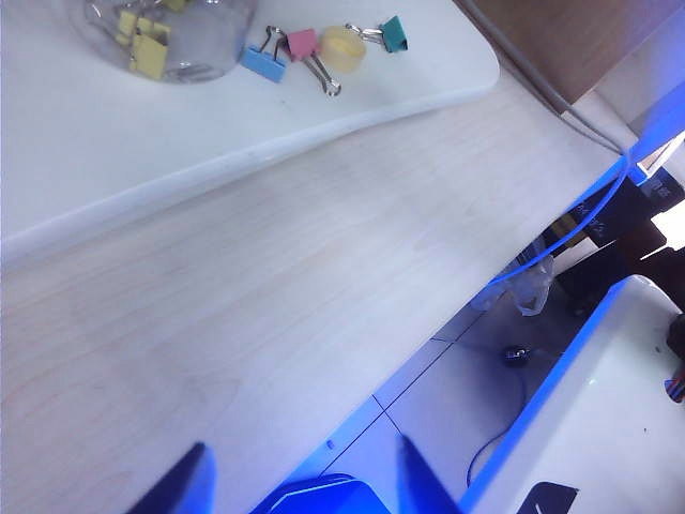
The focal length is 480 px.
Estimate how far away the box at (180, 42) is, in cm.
28.4
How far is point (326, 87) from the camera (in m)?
0.33
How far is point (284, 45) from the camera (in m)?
0.33
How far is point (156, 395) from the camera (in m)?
0.25
